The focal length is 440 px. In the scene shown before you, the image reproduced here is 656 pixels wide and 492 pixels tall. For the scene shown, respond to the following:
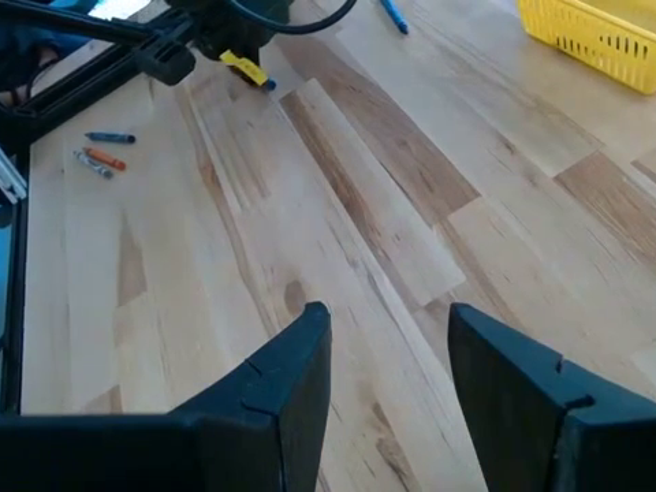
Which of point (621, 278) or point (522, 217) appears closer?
point (621, 278)

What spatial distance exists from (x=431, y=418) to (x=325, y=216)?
173 mm

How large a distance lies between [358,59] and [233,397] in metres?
0.435

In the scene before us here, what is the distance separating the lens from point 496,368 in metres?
0.076

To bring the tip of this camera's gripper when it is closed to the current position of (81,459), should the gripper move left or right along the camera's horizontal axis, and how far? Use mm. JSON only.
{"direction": "left", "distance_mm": 37}

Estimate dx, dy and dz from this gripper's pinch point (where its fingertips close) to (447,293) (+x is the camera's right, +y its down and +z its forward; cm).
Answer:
(6.1, 1.2, 17.7)

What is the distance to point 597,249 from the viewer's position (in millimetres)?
261

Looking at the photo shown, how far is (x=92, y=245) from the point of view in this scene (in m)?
0.454

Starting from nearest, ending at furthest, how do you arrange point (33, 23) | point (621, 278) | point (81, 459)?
1. point (81, 459)
2. point (621, 278)
3. point (33, 23)

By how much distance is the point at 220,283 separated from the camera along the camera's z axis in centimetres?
36.4

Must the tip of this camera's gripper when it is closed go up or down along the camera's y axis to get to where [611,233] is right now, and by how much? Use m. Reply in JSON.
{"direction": "up", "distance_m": 0.027}

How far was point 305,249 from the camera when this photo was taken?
0.349 meters

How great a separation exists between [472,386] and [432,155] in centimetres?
28.2

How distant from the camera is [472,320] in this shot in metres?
0.092

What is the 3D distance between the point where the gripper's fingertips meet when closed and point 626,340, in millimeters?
194

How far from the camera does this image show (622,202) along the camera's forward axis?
0.269 m

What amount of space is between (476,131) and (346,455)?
0.824 ft

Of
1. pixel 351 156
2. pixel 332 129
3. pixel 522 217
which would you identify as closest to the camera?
pixel 522 217

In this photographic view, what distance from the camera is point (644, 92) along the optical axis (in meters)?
0.295

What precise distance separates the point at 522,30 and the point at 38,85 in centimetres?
69.4

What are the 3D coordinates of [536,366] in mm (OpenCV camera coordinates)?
(34, 20, 70)

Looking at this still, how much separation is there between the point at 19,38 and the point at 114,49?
768 mm

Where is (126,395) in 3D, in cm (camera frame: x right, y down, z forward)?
(-15.2, 11.4, 34.4)

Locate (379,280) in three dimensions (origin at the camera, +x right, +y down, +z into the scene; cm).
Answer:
(3.6, 2.4, 31.0)

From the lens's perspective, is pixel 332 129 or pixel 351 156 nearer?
pixel 351 156

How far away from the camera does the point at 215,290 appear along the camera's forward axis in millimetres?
363

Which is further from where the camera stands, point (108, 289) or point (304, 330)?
point (108, 289)
